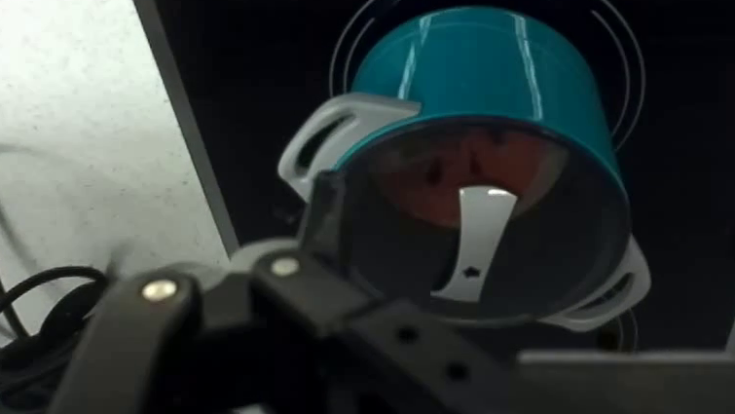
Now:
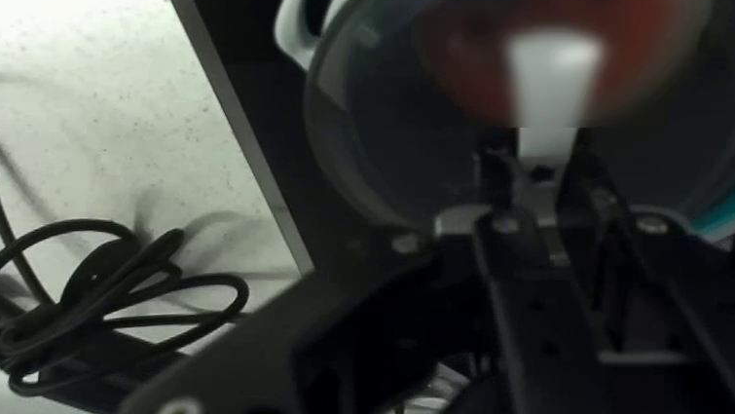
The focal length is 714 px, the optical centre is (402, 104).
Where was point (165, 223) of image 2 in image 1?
[135, 269]
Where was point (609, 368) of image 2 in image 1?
on the gripper
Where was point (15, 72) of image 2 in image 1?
[23, 145]
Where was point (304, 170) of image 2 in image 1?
[262, 234]
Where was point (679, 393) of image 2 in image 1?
on the gripper
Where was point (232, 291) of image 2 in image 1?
hidden
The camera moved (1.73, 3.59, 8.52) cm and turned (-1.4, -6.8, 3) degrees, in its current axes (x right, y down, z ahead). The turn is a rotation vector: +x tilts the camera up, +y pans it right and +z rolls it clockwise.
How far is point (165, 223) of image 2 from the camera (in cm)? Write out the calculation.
Same point in image 1: (135, 269)
Lens distortion: small
With the camera's turn undone = (135, 269) rotated by (1.4, 6.8, -3) degrees = (237, 256)
Shift in x = 237 - 165 = 72 px
Pixels from centre = 237 - 402 = -165 px
Depth = (focal length * move right - pixels from centre * move ahead) / shift = (714 * 1.73 - (-165) * 8.52) / 72 = (1235.22 - (-1405.8)) / 72 = 2641.02 / 72 = 36.7 cm
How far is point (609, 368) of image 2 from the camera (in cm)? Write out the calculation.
Same point in image 1: it moves with the camera, so can't triangulate
Estimated depth ~ 9.2 cm
